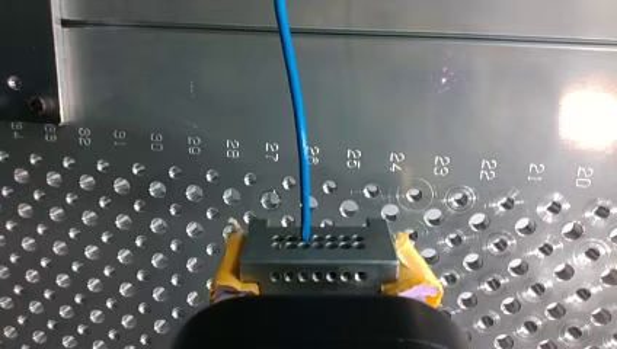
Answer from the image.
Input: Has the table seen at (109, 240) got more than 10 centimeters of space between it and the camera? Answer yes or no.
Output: yes
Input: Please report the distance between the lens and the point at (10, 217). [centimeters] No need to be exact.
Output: The depth is 25 centimeters.
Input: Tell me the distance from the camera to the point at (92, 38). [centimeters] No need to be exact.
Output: It's about 22 centimeters away.
